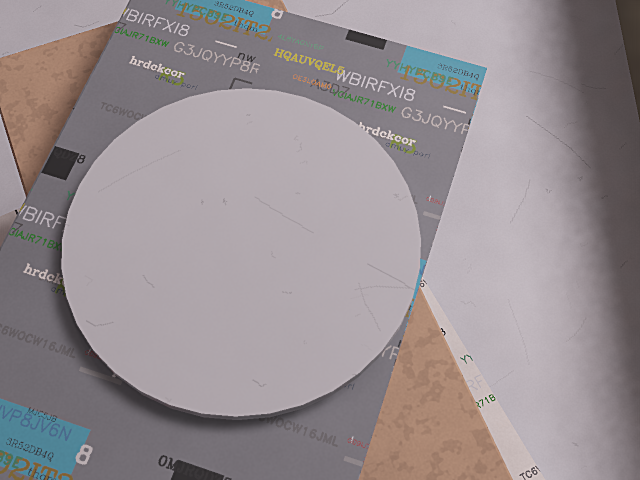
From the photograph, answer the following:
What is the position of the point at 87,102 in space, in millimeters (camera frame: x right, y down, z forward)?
(-71, -42, 291)

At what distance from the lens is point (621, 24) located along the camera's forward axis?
0.462 m

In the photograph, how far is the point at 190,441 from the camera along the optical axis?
0.248m

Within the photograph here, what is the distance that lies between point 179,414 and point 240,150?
7.9cm

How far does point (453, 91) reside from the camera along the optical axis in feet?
0.966

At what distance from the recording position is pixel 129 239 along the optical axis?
26.8cm

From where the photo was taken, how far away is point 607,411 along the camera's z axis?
15.10 inches

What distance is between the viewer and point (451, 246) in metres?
0.413

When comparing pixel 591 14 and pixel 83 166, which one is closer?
pixel 83 166

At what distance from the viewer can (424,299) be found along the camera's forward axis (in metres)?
0.285

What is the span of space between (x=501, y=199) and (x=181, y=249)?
0.198 m

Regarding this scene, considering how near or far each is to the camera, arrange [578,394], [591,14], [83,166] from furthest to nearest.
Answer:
[591,14], [578,394], [83,166]

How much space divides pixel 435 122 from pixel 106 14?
0.771 ft

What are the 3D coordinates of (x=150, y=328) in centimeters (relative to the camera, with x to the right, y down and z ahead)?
(-4.6, 2.4, 25.7)

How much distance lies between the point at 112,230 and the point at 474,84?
0.119 m

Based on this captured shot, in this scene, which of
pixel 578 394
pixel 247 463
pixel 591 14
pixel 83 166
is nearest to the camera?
pixel 247 463

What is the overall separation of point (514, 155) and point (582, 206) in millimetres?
38

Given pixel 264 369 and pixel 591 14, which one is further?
pixel 591 14

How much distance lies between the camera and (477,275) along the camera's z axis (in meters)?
0.408

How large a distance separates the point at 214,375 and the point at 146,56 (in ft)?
0.355

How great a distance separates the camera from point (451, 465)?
26.4cm

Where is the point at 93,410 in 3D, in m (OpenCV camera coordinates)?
(-0.060, 0.045, 0.252)
